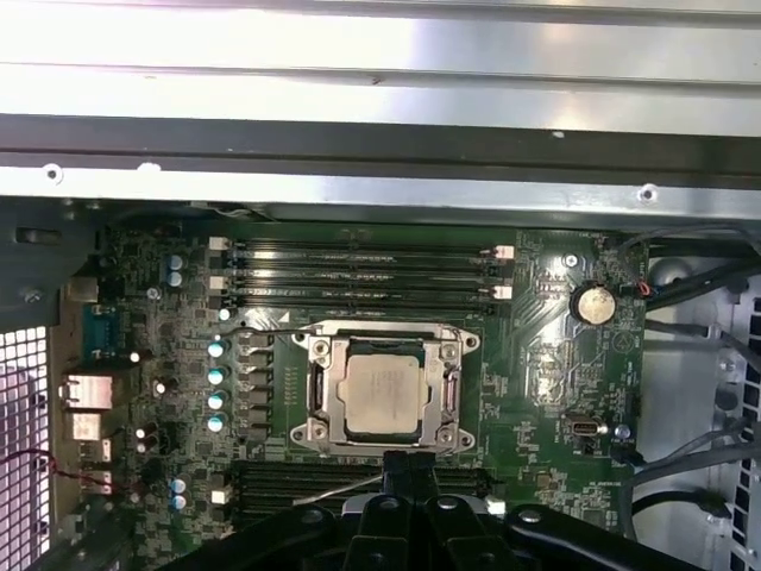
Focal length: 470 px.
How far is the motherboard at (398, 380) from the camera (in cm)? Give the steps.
Real size ~ 29.7 cm
Endpoints: (80, 399), (640, 366)
Apparent size = sqrt((640 - 80)**2 + (399 - 366)**2) = 561 px
Depth = focal length * real size / apparent size = 470 * 29.7 / 561 = 24.9 cm
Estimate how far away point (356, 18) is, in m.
0.276
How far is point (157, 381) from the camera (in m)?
0.259
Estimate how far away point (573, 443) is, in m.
0.264
